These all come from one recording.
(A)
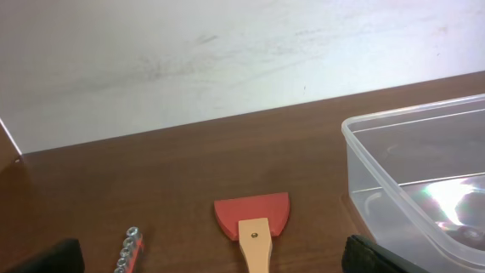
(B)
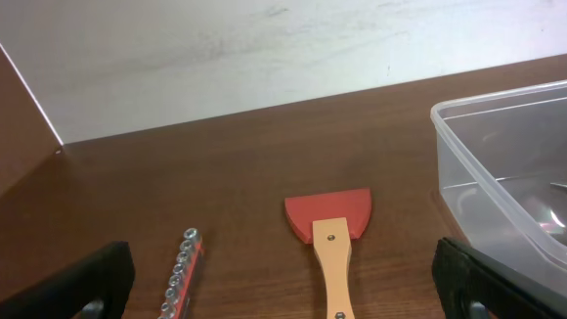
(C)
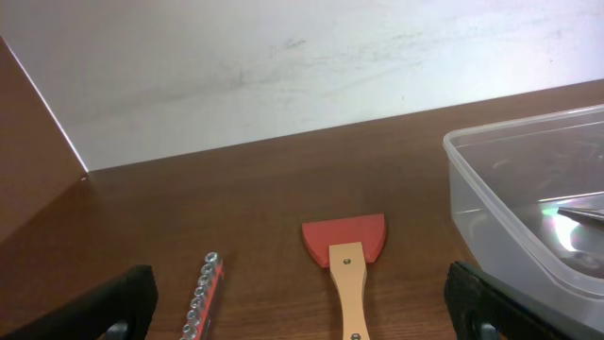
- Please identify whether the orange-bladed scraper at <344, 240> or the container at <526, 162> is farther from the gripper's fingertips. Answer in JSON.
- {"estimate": "container"}
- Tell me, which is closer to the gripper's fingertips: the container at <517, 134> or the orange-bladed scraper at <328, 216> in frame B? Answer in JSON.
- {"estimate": "orange-bladed scraper"}
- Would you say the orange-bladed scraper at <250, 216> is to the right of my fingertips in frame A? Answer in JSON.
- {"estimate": true}
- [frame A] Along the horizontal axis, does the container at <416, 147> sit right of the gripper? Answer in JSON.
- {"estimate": true}
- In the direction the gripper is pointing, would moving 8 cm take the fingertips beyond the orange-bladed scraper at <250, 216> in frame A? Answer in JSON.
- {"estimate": false}
